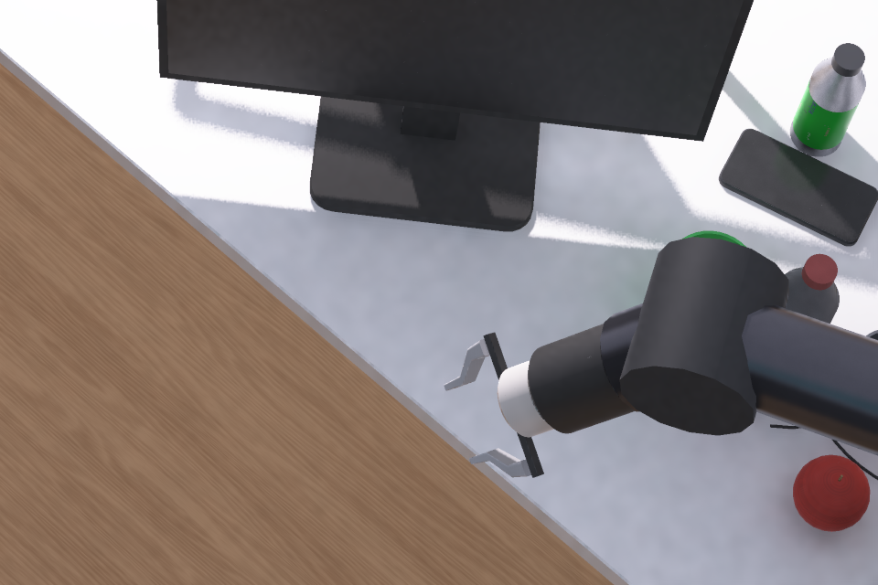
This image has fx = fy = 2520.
dist point (745, 434) to the monitor at (458, 86)?
~0.43 meters

Estimate how far from the lens the phone at (798, 186) is.
~2.50 meters

what depth is the monitor at (458, 86) at
~2.37 meters

What's the depth to the bottle at (829, 101)?
~2.43 meters

How far do you reckon the bottle at (829, 101) is from the phone at (798, 186)?
~0.11 meters

5 meters — is point (359, 172) closer than that to the camera? (yes/no)
Yes

